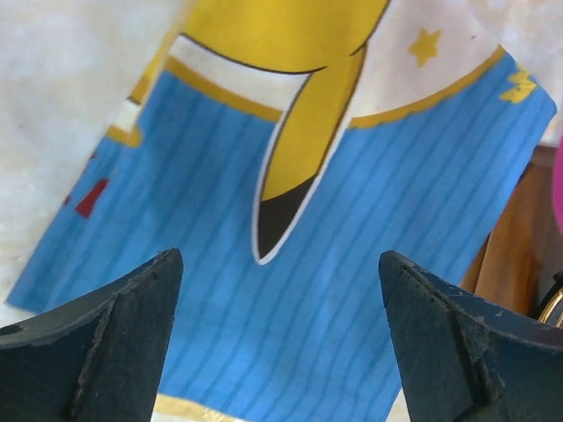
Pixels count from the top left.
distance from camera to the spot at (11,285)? approx. 17.0 cm
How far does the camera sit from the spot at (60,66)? approx. 15.4 cm
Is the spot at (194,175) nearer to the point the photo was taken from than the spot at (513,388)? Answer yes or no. no
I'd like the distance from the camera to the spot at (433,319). approx. 9.7 cm
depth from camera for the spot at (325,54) approx. 15.8 cm
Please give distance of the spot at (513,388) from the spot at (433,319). approx. 3.3 cm
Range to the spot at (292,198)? approx. 18.2 cm
